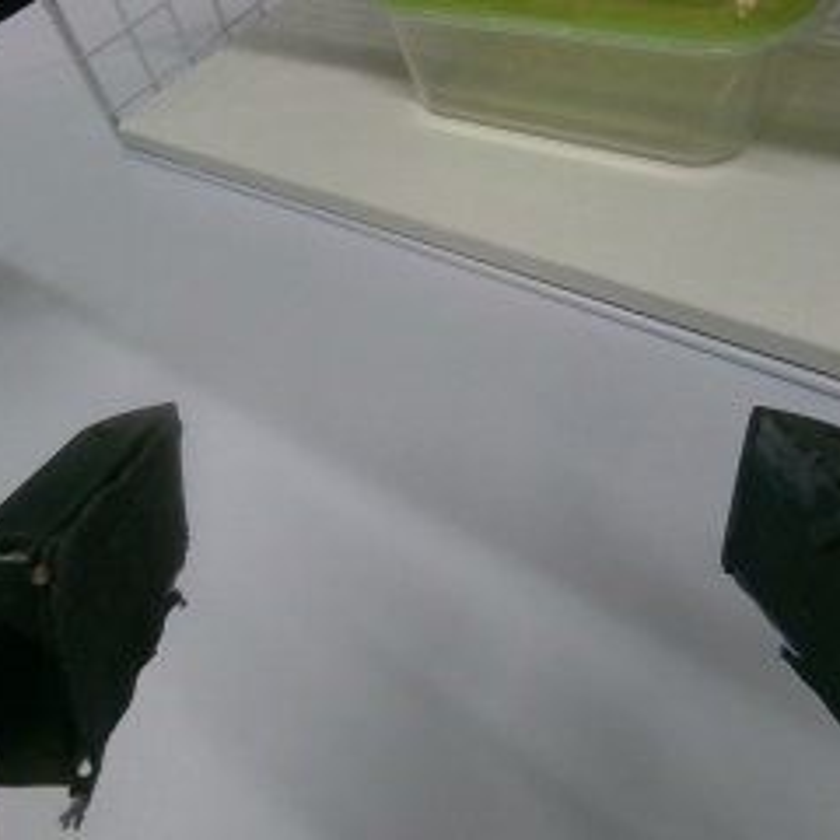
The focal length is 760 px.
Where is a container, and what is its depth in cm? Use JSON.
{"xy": [593, 78], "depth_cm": 24.1}
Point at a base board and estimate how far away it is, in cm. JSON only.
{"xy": [729, 246], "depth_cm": 22.3}
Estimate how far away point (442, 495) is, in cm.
20.6
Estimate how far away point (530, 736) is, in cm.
16.3
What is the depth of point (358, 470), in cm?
21.7
